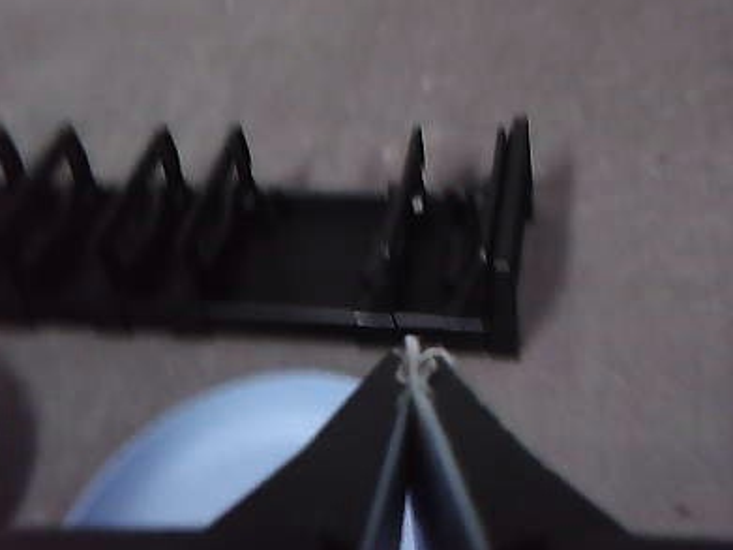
Operator: In terms of distance to the camera, which is greater: the point at 259,306 or the point at 177,139? Tell me briefly.
Robot: The point at 177,139 lies farther out.
Operator: Guess how far the point at 698,91 is from the lens. Roughly is fine. Tell me briefly.
Robot: It's about 57 centimeters away.
Operator: quick q: the point at 576,107 under 100 centimeters from the cam? Yes or no?
Robot: yes
Operator: camera to the point at 216,81 distance pls
Roughly is fine. Tell me briefly.
Robot: I'd say 68 centimeters.
Operator: What distance is the point at 323,421 from the camera at? Roughly is fine. Tell me briefly.
Robot: 46 centimeters.
Operator: Find the distance between the point at 415,220 and the camera. Roughly is fine. Tell me briefly.
Robot: About 52 centimeters.
Operator: The point at 259,306 is how far from the point at 323,421? Roughly is fine. Tell me briefly.
Robot: Estimated: 9 centimeters.
